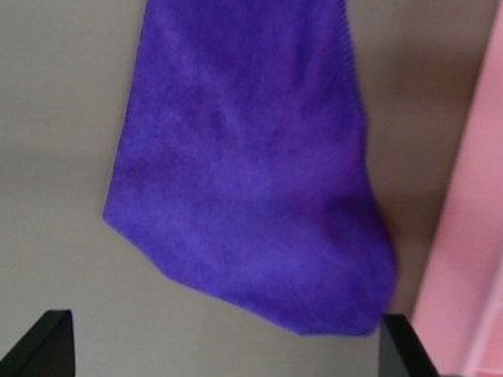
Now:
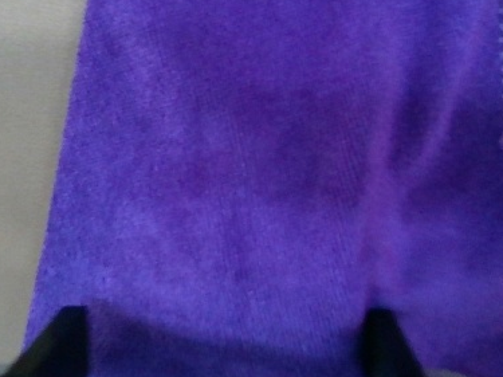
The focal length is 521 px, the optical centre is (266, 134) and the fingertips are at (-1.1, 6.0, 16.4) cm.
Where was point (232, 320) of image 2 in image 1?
[215, 158]
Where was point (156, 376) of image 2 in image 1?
[180, 187]
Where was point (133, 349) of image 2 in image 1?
[169, 175]
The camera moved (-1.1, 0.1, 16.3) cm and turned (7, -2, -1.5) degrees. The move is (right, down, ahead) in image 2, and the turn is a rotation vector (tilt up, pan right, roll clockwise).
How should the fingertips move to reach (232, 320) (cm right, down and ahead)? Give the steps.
Same point in image 1: (215, 158)
Lens distortion: small
With the camera's turn undone = (215, 158) rotated by (-7, 2, 1.5) degrees = (231, 221)
Shift in y = 221 - 320 = -99 px
Pixels from centre = 221 - 134 = 87 px
Depth = (focal length · move down - pixels from centre · move ahead) / shift = (521 · 0.1 - 87 · 16.3) / (-99) = (52.1 - 1418.1) / (-99) = -1366 / (-99) = 13.8 cm
Right of the camera = (x - centre x) · depth / focal length = (232 - 266) · 13.8 / 521 = -0.9 cm
Down from the camera = (y - centre y) · depth / focal length = (320 - 134) · 13.8 / 521 = 4.9 cm
Offset = (right, down, depth) - fingertips = (-0.9, 4.9, 13.8) - (-1.1, 6.0, 16.4) = (0.2, -1.1, -2.6) cm
Between the fingers? maybe
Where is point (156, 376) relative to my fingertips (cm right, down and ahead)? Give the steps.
Same point in image 1: (180, 187)
Lens distortion: small
With the camera's turn undone = (180, 187) rotated by (-7, 2, 1.5) degrees = (195, 250)
Shift in y = 250 - 376 = -126 px
Pixels from centre = 250 - 134 = 116 px
Depth = (focal length · move down - pixels from centre · move ahead) / shift = (521 · 0.1 - 116 · 16.3) / (-126) = (52.1 - 1890.8) / (-126) = -1838.7 / (-126) = 14.6 cm
Right of the camera = (x - centre x) · depth / focal length = (156 - 266) · 14.6 / 521 = -3.1 cm
Down from the camera = (y - centre y) · depth / focal length = (376 - 134) · 14.6 / 521 = 6.8 cm
Offset = (right, down, depth) - fingertips = (-3.1, 6.8, 14.6) - (-1.1, 6.0, 16.4) = (-2.0, 0.8, -1.8) cm
Between the fingers? maybe
